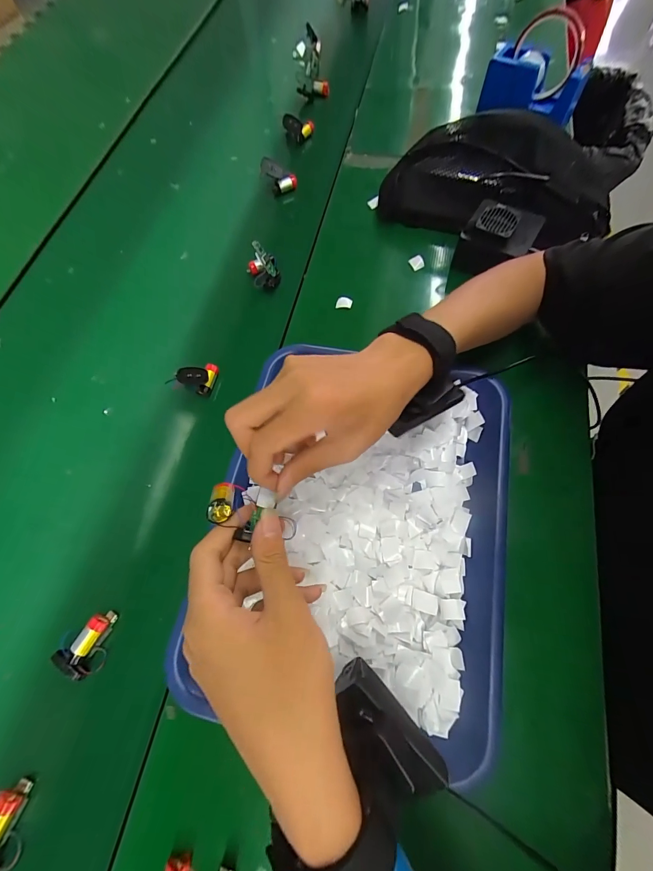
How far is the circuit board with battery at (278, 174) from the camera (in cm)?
50.4
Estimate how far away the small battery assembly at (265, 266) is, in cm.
43.4
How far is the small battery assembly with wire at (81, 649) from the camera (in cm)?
30.2
